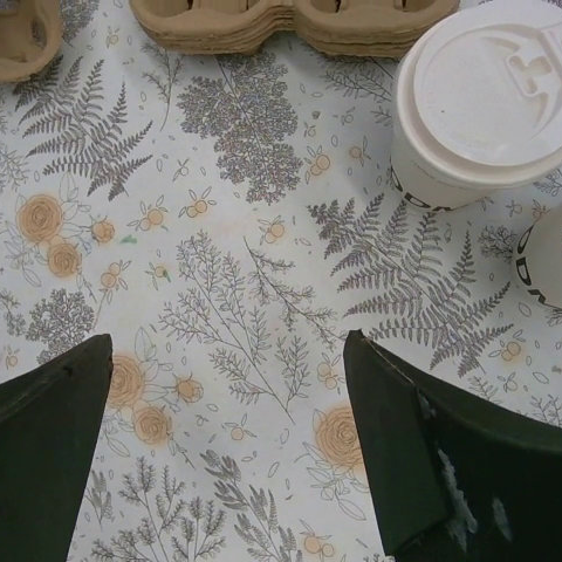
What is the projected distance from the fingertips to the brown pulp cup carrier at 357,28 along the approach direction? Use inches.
8.4
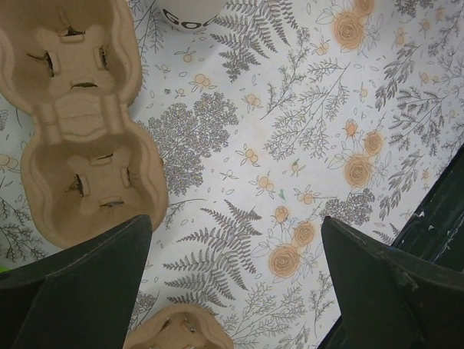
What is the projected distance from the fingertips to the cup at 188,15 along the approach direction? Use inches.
8.3
